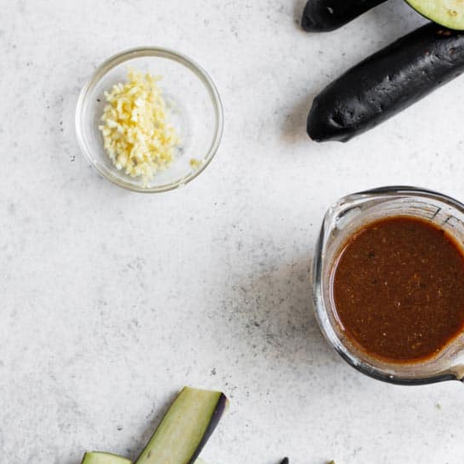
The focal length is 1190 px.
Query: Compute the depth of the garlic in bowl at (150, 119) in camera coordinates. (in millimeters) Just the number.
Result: 600
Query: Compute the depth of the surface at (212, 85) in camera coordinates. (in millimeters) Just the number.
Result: 612
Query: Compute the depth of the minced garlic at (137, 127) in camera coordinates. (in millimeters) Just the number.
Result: 595
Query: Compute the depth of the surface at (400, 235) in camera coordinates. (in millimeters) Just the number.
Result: 588
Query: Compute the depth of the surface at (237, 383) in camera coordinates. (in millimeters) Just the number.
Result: 622
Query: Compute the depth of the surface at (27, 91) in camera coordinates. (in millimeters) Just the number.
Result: 614
